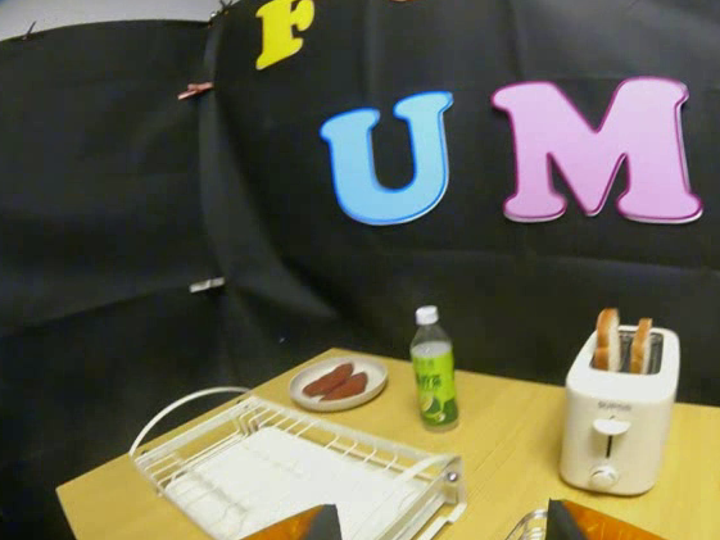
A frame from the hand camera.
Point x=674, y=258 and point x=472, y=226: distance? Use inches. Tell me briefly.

The real-world distance between point x=674, y=258 and point x=472, y=226 is approximately 14.5 in.

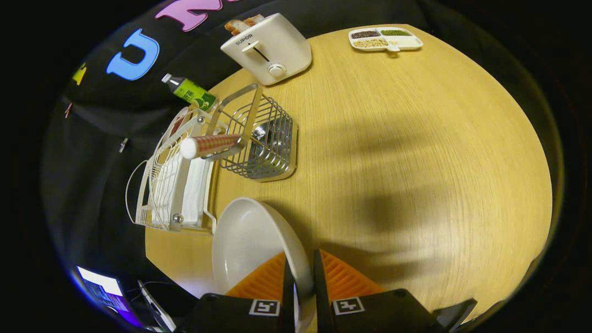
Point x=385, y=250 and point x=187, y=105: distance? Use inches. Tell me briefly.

The real-world distance between point x=385, y=250 and point x=187, y=105 is approximately 38.8 in.

